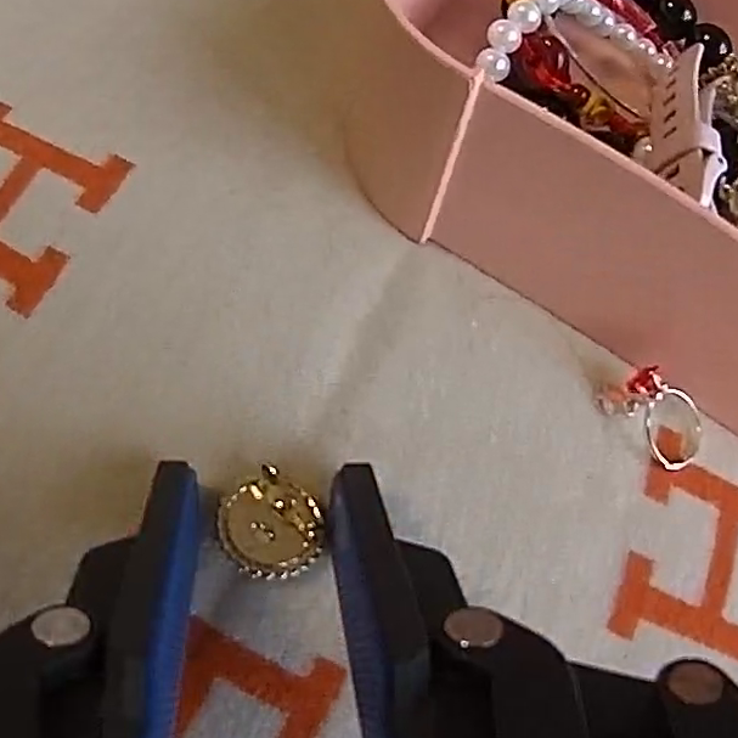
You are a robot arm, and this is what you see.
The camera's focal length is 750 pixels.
How far does the gold pendant at pixel (x=270, y=531) lie from the point of view of this shot in inches? Number only.
Answer:
4.8
How long would a straight line from the pink box at pixel (x=473, y=170) to the gold pendant at pixel (x=270, y=531) be in inches? Number only.
Answer:
2.9
Would you mind estimating how wide the gold pendant at pixel (x=270, y=531) is in inches? Number only.
Answer:
0.7
